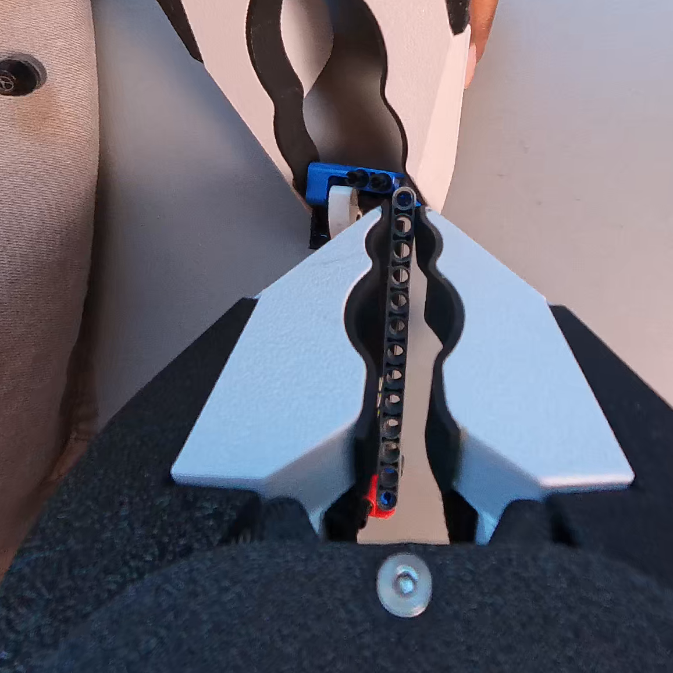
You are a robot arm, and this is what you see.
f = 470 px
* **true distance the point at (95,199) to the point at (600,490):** 22.5 cm
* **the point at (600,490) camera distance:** 6.2 cm
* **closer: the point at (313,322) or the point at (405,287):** the point at (313,322)
